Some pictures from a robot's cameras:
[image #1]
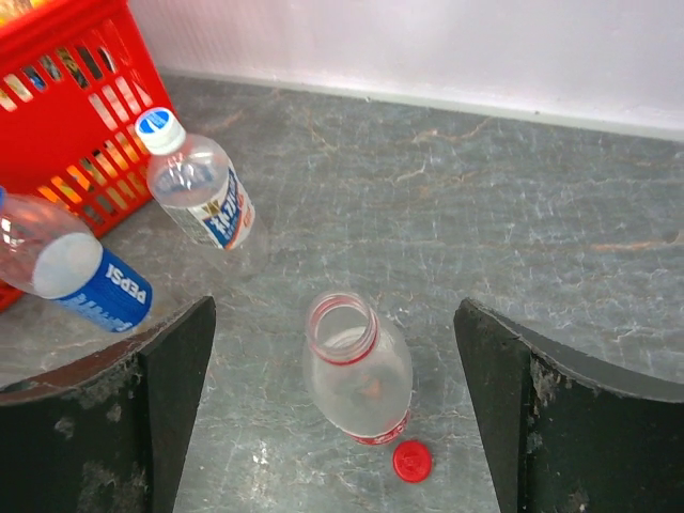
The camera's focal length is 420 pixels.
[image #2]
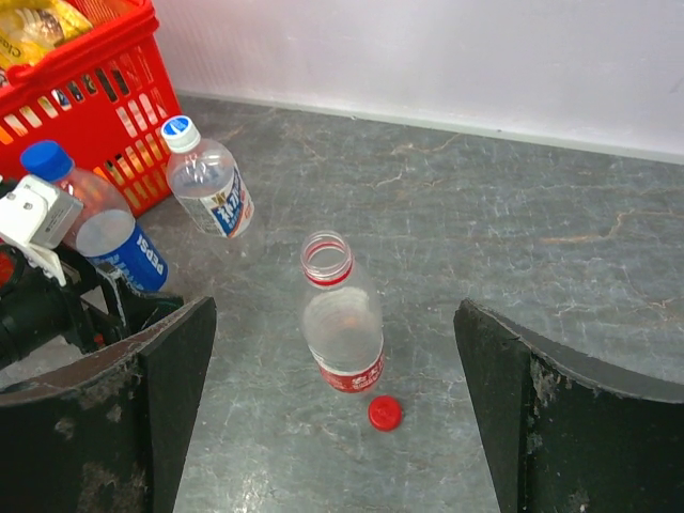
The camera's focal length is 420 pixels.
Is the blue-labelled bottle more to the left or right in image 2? left
